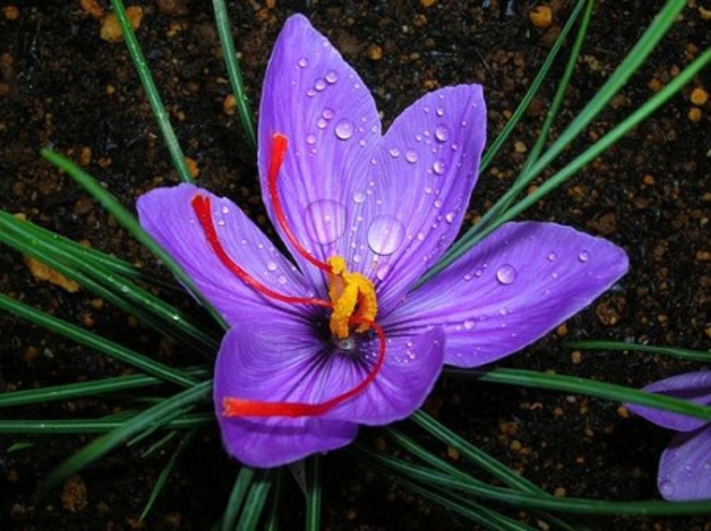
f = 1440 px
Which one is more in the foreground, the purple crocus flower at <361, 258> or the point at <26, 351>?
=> the purple crocus flower at <361, 258>
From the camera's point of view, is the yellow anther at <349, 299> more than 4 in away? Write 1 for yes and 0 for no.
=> 1
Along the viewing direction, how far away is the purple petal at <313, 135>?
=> about 20.7 cm
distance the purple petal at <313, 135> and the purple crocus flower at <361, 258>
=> about 2.0 cm
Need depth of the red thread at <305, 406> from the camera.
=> about 18.3 cm
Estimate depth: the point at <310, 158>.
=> about 20.8 cm
